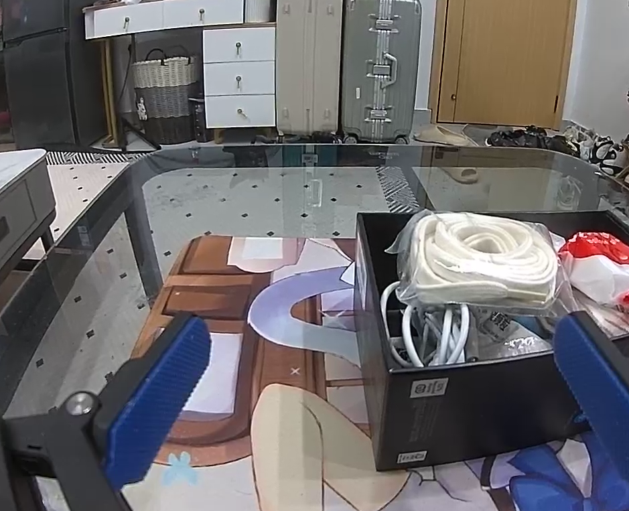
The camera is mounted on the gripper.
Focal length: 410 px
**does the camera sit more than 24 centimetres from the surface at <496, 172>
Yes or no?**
Yes

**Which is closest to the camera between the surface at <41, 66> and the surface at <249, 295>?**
surface at <249, 295>

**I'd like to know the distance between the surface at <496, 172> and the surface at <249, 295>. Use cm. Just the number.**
47.2

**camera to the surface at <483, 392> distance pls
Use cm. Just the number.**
14.0

